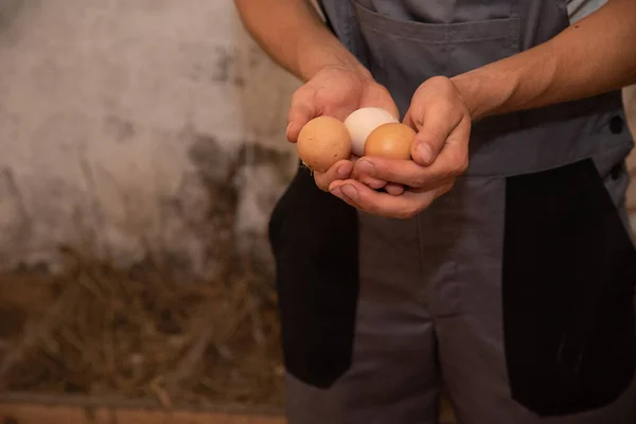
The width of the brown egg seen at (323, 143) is 1.8 in.
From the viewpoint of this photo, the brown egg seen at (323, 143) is 36.0 in away.
